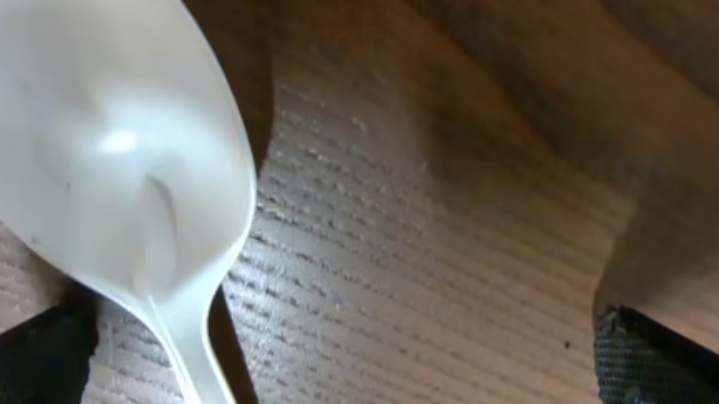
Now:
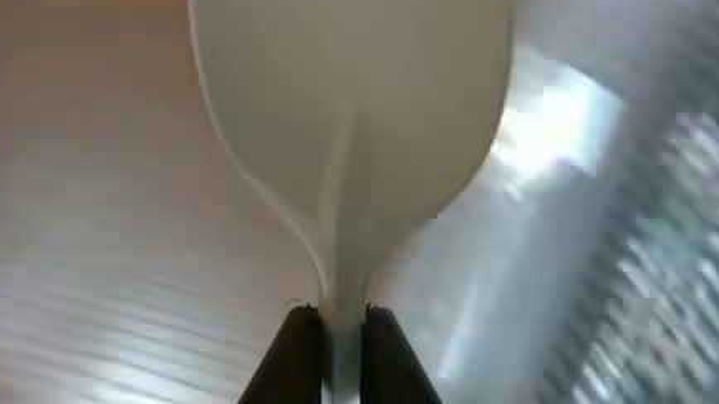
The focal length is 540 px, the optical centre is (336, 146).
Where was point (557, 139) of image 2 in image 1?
out of view
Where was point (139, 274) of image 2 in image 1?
out of view
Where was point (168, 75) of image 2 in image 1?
[500, 302]
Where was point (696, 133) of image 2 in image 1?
out of view
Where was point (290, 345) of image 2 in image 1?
on the gripper
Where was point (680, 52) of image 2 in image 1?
out of view
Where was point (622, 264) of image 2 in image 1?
out of view
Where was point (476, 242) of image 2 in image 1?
out of view
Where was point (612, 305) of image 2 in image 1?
out of view
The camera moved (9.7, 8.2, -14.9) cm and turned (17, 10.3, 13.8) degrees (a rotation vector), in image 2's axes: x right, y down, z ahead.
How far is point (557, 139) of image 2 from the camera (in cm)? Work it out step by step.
Match in image 1: out of view, so can't triangulate
Depth by eye ≈ 29.6 cm
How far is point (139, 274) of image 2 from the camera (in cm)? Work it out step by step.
Match in image 1: out of view, so can't triangulate
Depth by eye ≈ 24.4 cm
